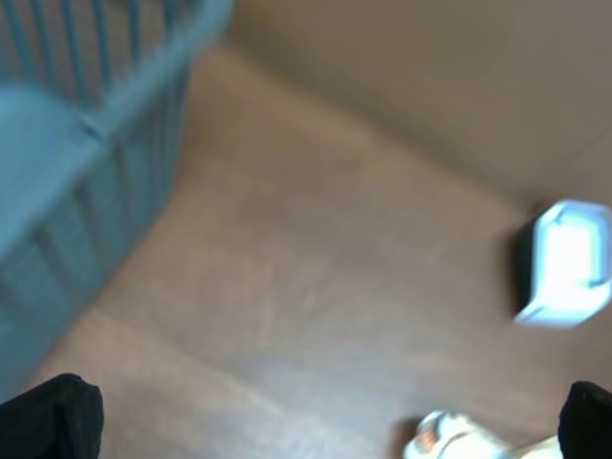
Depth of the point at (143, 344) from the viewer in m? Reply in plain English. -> Looks like 0.484 metres.
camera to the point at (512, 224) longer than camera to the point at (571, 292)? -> yes
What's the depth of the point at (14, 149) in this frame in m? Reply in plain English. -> Around 0.538 metres.
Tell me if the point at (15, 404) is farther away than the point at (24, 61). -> no
